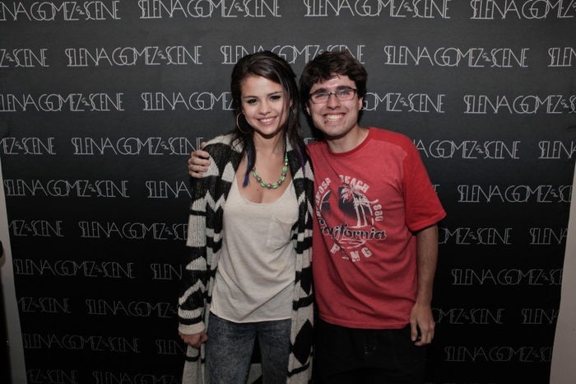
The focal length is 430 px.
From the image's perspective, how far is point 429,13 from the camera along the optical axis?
1.92m

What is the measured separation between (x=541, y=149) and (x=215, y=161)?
1.53 metres

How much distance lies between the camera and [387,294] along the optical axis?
1.60 m

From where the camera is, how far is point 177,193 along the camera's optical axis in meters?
2.14

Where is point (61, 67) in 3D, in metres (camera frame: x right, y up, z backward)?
(-1.10, 0.60, -2.06)

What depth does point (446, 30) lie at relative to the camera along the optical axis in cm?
193

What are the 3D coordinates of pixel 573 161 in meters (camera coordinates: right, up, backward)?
(1.34, 0.14, -2.00)

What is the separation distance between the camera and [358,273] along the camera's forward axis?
5.24ft

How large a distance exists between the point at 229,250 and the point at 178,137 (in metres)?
0.78

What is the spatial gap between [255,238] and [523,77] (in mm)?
1447

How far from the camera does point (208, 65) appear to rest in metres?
2.01

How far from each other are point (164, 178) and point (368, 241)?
110 cm

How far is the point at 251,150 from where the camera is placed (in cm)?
162

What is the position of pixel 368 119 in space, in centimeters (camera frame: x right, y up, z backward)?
(38, 35, -203)

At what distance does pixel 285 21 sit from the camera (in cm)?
196

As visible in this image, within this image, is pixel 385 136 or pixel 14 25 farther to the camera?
pixel 14 25

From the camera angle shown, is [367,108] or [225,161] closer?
[225,161]

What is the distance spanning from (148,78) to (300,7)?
79 cm

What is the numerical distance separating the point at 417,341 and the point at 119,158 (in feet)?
5.27

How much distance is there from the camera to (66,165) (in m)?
2.15

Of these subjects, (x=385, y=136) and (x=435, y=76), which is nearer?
(x=385, y=136)
